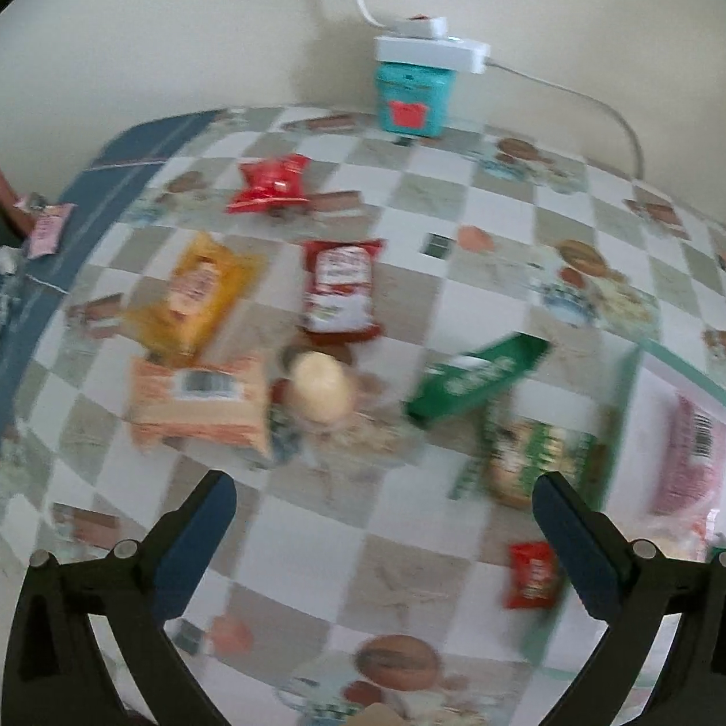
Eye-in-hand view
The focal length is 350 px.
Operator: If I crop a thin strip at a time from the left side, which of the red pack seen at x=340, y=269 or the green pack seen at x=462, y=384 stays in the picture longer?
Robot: the green pack
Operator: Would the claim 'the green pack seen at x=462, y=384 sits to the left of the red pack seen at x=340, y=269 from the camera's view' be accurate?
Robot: no
